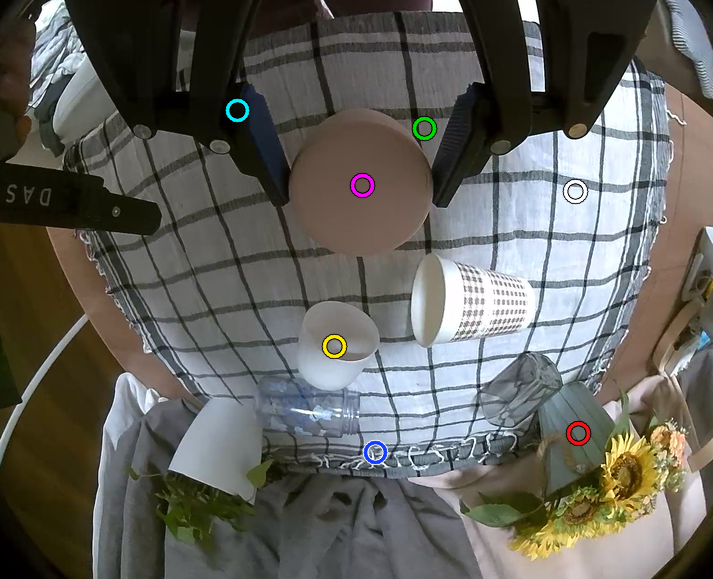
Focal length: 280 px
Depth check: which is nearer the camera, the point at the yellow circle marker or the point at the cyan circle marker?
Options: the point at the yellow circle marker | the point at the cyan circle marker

the point at the cyan circle marker

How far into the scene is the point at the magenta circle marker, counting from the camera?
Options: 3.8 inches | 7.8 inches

3.8 inches

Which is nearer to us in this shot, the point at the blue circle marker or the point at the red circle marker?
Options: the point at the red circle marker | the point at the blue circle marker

the point at the red circle marker

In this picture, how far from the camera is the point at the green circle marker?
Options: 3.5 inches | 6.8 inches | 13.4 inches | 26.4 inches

6.8 inches

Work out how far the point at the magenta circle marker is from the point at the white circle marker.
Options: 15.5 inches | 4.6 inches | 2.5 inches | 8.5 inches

8.5 inches

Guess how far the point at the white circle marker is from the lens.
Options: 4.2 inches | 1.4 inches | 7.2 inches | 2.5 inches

7.2 inches

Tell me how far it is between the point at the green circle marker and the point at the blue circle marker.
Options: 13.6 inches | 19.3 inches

19.3 inches

